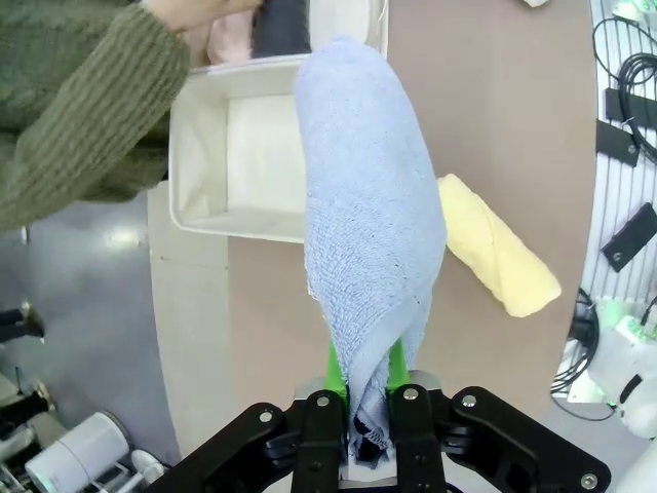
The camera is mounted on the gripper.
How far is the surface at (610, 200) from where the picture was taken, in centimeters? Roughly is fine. 56
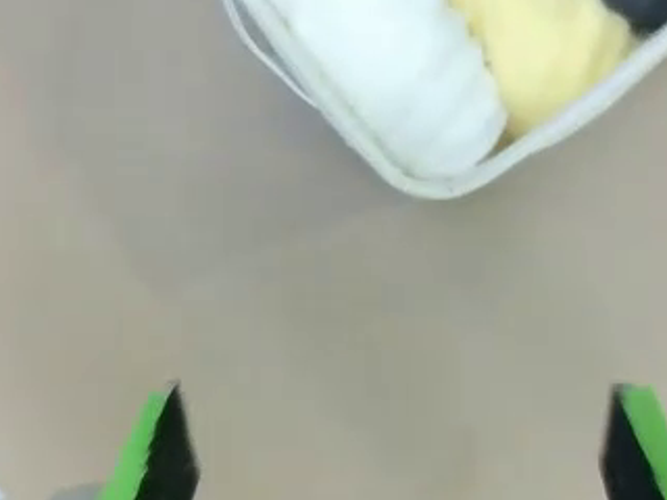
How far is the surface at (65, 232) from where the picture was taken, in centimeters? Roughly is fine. 44
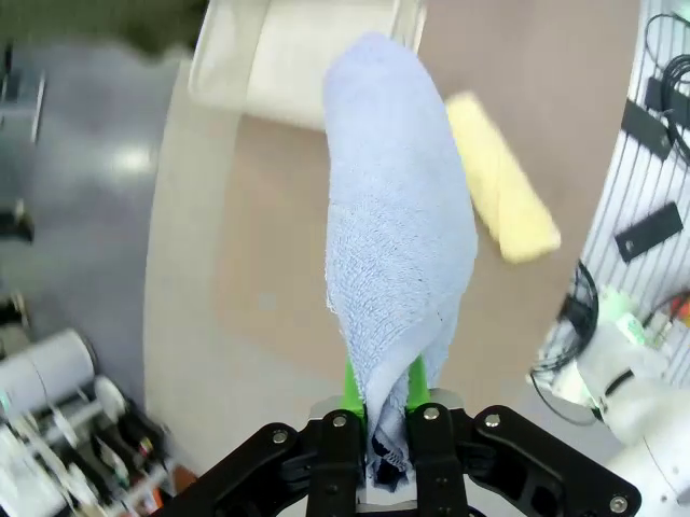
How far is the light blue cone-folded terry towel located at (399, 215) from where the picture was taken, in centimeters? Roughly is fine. 14
